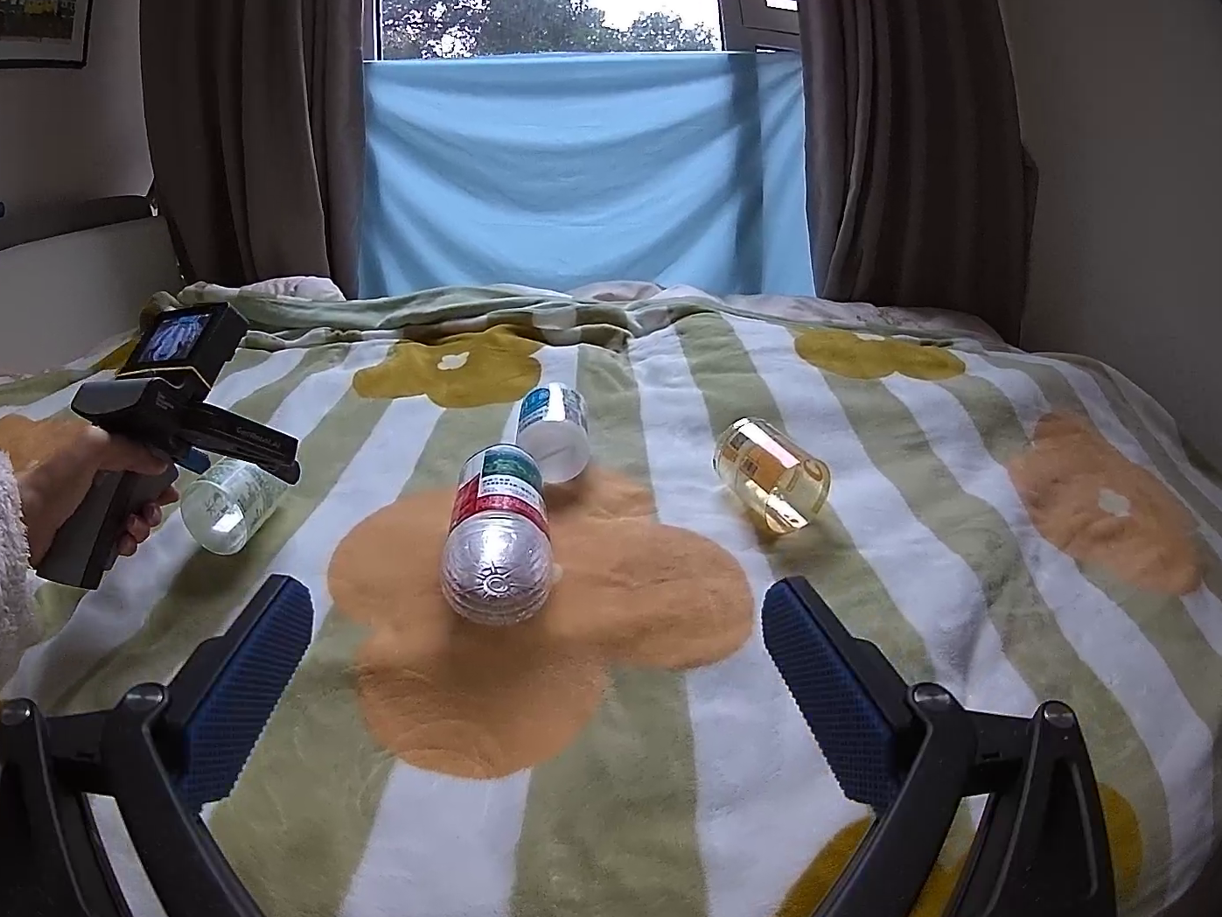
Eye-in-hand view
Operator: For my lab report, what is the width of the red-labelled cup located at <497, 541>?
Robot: Around 6.0 cm.
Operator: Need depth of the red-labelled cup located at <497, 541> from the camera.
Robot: Around 29.0 cm.
